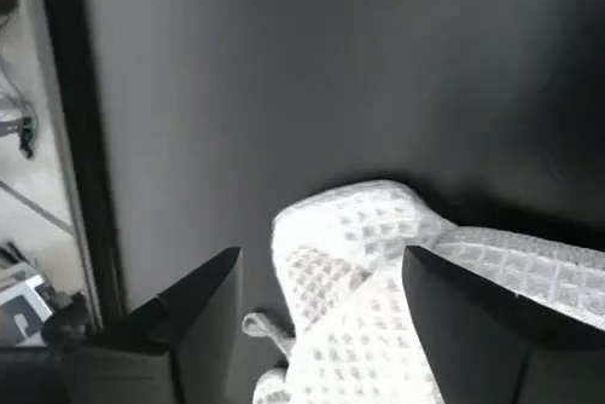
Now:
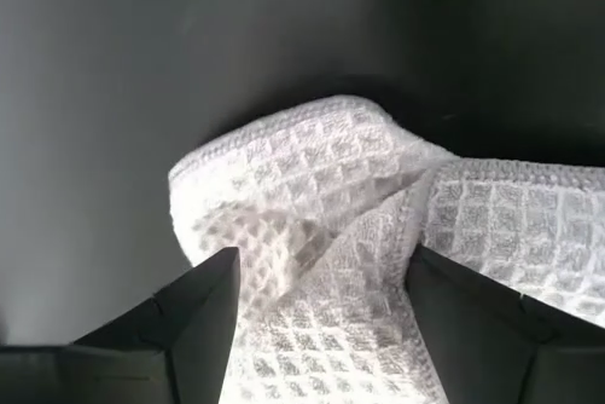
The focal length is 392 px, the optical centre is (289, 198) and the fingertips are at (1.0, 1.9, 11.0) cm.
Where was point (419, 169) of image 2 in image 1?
[430, 234]
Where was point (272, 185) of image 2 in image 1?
[335, 234]
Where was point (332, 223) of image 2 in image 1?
[370, 263]
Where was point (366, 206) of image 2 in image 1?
[394, 254]
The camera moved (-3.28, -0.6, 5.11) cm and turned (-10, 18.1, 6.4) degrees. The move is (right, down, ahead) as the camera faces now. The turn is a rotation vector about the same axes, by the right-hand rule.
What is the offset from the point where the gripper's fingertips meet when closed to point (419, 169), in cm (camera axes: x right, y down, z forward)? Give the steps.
Same point in image 1: (430, 234)
Lens distortion: small
Without the rotation = (430, 234) rotated by (10, -18.1, -6.4) degrees = (300, 157)
Shift in x = 300 − 419 = -119 px
Pixels from centre = 300 − 289 = 11 px
Depth = (focal length × move right − pixels from centre × move ahead) / shift = (392 × (-3.28) − 11 × 5.11) / (-119) = (-1285.76 − 56.21) / (-119) = -1341.97 / (-119) = 11.3 cm
Right of the camera = (x − centre x) × depth / focal length = (419 − 289) × 11.3 / 392 = 3.7 cm
Down from the camera = (y − centre y) × depth / focal length = (169 − 198) × 11.3 / 392 = -0.8 cm
From the fingertips = (right, down, depth) − fingertips = (3.7, -0.8, 11.3) − (1.0, 1.9, 11.0) = (2.7, -2.7, 0.3) cm
Between the fingers? no
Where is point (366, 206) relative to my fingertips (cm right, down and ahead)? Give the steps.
Same point in image 1: (394, 254)
Lens distortion: small
Without the rotation = (394, 254) rotated by (10, -18.1, -6.4) degrees = (269, 179)
Shift in x = 269 − 366 = -97 px
Pixels from centre = 269 − 289 = -20 px
Depth = (focal length × move right − pixels from centre × move ahead) / shift = (392 × (-3.28) − (-20) × 5.11) / (-97) = (-1285.76 − (-102.2)) / (-97) = -1183.56 / (-97) = 12.2 cm
Right of the camera = (x − centre x) × depth / focal length = (366 − 289) × 12.2 / 392 = 2.4 cm
Down from the camera = (y − centre y) × depth / focal length = (206 − 198) × 12.2 / 392 = 0.2 cm
From the fingertips = (right, down, depth) − fingertips = (2.4, 0.2, 12.2) − (1.0, 1.9, 11.0) = (1.4, -1.7, 1.2) cm
Between the fingers? no
